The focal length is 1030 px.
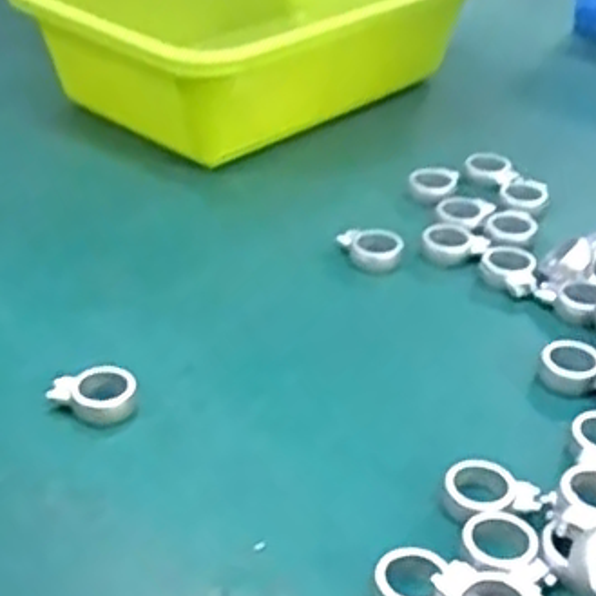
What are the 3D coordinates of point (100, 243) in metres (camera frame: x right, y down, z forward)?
(-0.097, -0.027, 0.506)

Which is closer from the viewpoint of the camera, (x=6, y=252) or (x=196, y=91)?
(x=6, y=252)

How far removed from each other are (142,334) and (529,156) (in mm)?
280

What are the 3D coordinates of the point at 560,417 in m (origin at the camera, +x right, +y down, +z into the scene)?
(0.107, 0.049, 0.416)

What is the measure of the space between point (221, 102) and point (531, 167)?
0.18 meters

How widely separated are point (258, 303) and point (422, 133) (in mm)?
216

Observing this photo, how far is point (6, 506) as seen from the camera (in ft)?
1.18

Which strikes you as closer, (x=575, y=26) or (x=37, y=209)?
(x=37, y=209)

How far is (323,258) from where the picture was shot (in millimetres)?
517

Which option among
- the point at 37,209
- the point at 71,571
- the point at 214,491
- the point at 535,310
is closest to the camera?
the point at 71,571

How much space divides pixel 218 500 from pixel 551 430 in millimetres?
138

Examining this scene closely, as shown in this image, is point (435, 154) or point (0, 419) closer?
point (0, 419)

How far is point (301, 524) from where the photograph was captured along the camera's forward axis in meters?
0.36

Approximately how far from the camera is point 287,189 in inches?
22.86

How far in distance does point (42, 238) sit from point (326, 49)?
19.6cm

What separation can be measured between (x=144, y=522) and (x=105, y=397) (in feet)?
0.22

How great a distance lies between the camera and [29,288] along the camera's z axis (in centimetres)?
47.1

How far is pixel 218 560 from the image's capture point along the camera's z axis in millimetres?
342

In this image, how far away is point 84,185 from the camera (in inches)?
21.67

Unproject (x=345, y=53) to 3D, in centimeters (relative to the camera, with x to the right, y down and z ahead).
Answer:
(2.7, -14.0, 60.2)

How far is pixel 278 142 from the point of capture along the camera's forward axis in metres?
0.61

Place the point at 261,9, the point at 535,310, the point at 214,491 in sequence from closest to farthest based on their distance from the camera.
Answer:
the point at 214,491 → the point at 535,310 → the point at 261,9

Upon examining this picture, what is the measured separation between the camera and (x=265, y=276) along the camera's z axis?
1.651 feet
